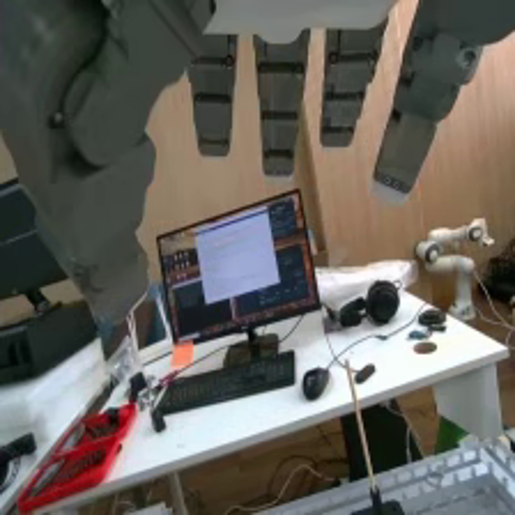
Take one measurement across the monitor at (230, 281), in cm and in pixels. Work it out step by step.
True span ≈ 53.2 cm
Edge pixels: (165, 293), (312, 267)
Span in the image = √((312 - 165)² + (293 - 267)²) = 149 px
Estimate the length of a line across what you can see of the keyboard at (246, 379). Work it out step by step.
True span ≈ 41.7 cm
Edge pixels: (162, 401), (293, 367)
Span in the image = √((293 - 162)² + (401 - 367)²) = 135 px
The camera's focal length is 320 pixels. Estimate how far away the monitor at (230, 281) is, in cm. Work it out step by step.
Distance from the camera = focal length · true span / span in the image = 320 · 53.2 / 149 = 114.3 cm
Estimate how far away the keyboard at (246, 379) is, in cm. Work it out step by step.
Distance from the camera = focal length · true span / span in the image = 320 · 41.7 / 135 = 98.8 cm
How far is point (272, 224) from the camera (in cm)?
109.3
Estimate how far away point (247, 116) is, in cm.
268.3
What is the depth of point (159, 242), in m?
1.153
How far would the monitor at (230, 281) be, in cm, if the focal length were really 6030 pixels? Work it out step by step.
Distance from the camera = focal length · true span / span in the image = 6030 · 53.2 / 149 = 2153.0 cm
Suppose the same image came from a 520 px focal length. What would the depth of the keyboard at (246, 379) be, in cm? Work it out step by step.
Distance from the camera = focal length · true span / span in the image = 520 · 41.7 / 135 = 160.6 cm
